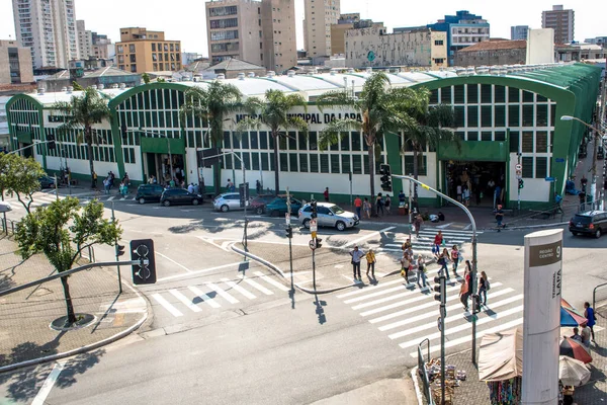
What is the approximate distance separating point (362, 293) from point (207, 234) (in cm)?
1540

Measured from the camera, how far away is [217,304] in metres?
29.0

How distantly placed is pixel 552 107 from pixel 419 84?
29.7 ft

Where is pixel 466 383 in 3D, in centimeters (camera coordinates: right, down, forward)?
(490, 542, 2030)

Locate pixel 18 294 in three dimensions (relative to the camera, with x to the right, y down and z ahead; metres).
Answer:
(-13.17, 4.23, 31.27)

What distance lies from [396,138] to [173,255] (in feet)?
61.0

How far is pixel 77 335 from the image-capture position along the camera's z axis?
84.2 ft

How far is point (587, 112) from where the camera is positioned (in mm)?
70062

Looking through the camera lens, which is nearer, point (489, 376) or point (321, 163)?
point (489, 376)

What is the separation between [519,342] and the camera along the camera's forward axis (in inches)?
738

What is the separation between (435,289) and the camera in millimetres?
20562

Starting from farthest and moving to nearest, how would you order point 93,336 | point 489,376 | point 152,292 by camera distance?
point 152,292
point 93,336
point 489,376

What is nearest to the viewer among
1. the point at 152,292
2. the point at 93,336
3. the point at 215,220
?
the point at 93,336

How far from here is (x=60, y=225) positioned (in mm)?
26375

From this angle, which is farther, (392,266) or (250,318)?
(392,266)

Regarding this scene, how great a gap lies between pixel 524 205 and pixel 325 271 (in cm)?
1779

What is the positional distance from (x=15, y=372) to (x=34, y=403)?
3168 mm

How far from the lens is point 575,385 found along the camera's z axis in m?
18.0

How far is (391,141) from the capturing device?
47.7 m

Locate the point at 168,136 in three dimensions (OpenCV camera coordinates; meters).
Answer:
(-12.13, -5.95, 60.72)

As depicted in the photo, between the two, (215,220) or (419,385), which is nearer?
(419,385)

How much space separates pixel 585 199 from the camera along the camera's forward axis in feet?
147

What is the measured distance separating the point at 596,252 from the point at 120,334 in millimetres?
23208
